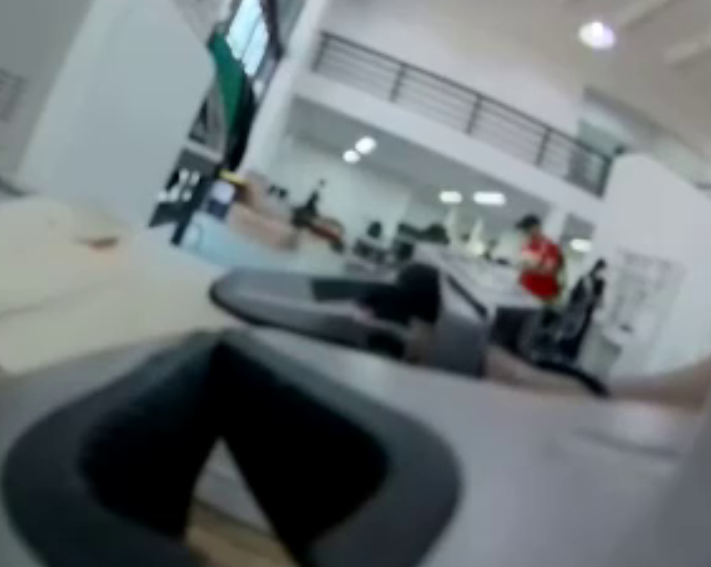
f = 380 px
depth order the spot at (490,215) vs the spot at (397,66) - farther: the spot at (490,215)
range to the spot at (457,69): 5.63 m
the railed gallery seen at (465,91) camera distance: 5.79 m
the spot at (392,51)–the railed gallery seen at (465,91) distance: 1.35 m
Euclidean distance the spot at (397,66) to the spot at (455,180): 2.03 m
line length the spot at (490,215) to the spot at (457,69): 2.38 m
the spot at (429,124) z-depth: 5.89 m
